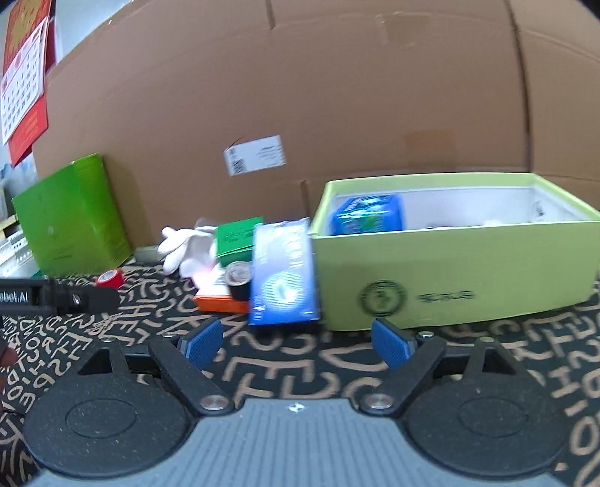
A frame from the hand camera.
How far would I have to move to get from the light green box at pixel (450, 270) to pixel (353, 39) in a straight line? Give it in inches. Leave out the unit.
11.5
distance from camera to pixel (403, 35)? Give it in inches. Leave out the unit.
9.7
